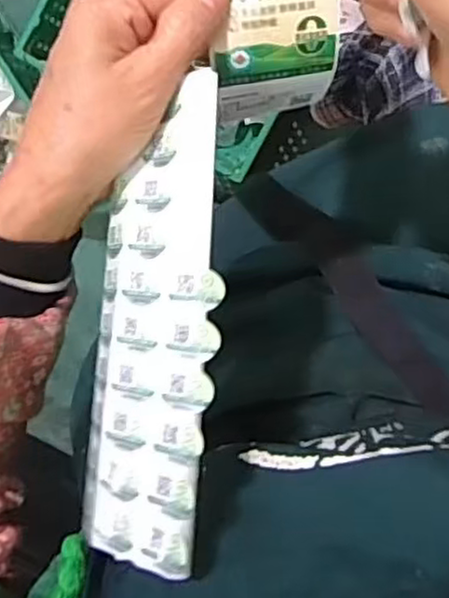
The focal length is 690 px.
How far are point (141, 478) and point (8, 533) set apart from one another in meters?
0.12

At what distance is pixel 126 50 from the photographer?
27.7 centimetres

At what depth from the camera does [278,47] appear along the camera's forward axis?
11.82 inches

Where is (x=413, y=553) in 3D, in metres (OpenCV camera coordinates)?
(0.075, 0.100, 0.284)

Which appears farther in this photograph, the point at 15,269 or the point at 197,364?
the point at 15,269

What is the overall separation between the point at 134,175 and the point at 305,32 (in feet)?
0.32

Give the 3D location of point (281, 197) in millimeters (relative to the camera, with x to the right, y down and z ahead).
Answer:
(51, -90, 608)

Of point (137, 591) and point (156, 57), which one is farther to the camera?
point (137, 591)

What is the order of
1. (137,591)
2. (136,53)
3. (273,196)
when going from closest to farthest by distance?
(136,53), (137,591), (273,196)

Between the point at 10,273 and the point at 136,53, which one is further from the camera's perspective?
the point at 10,273

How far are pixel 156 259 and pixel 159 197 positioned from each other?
0.03 meters

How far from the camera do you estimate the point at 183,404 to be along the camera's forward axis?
10.97 inches

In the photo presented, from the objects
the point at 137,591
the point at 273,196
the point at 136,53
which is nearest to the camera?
the point at 136,53

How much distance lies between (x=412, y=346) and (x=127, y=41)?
29.2 cm

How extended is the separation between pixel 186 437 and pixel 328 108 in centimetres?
78.4

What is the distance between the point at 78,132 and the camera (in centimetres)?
27.9

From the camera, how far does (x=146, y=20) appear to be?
10.99 inches

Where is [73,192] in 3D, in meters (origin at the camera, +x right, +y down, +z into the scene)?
(-0.065, -0.046, 0.293)

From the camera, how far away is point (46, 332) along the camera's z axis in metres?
0.33

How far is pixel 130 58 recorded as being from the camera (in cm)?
27.4

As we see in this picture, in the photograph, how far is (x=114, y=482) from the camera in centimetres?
29.4

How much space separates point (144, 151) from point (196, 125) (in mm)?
30

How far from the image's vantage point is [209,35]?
0.29m
